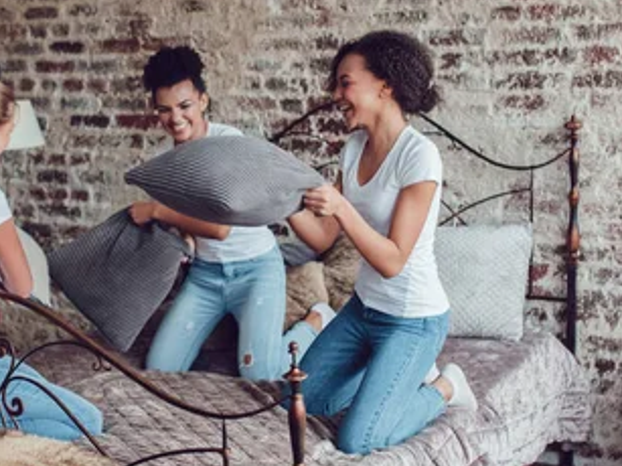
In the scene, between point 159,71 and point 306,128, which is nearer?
point 159,71

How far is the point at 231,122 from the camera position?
18.4 feet

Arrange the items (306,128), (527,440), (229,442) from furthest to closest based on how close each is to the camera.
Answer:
(306,128) → (527,440) → (229,442)

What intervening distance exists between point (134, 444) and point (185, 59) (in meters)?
1.71

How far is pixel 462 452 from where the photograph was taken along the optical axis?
374cm

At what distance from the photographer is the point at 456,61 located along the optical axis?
5.02 metres

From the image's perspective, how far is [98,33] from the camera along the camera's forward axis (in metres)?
5.91

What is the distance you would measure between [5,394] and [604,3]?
9.78ft

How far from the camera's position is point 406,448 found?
3512mm

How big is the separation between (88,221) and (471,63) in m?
2.37

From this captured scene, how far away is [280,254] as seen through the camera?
15.7 feet

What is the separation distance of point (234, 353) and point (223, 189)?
1551 mm

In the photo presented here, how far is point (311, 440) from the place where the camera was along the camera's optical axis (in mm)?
3517

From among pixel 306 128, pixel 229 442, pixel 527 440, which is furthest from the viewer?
pixel 306 128

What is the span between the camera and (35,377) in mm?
3435

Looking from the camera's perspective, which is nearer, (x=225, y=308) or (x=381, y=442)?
(x=381, y=442)

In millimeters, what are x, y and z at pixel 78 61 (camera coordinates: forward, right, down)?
(5989, -1302, -958)

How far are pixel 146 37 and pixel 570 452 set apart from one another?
2.96 m

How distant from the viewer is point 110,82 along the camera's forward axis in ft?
19.4

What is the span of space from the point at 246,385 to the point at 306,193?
1000 mm

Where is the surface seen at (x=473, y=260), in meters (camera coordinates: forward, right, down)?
(4.85, 0.71, 0.12)

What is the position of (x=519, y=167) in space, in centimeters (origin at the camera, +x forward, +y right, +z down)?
(496, 93, -30)

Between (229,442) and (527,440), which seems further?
(527,440)
